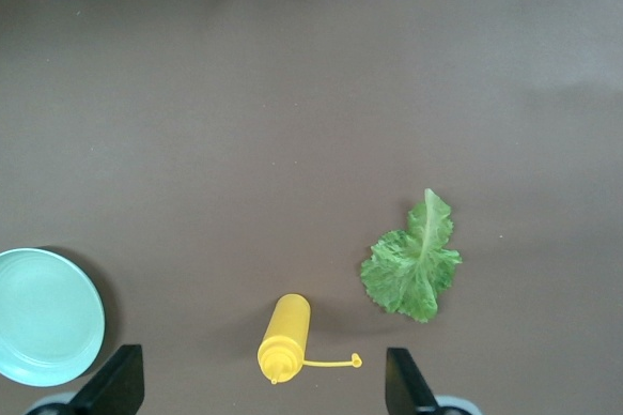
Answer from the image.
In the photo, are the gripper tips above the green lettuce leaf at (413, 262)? No.
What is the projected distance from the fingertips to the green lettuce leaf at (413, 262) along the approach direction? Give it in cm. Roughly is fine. 35 cm.
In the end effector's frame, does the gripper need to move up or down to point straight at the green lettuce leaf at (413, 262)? Down.
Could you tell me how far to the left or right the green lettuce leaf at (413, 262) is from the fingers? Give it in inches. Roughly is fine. Right by 6 in.
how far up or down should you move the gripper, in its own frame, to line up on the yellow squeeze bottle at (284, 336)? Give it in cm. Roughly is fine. Down by 10 cm.
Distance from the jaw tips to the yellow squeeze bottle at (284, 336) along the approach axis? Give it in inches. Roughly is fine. 10 in.
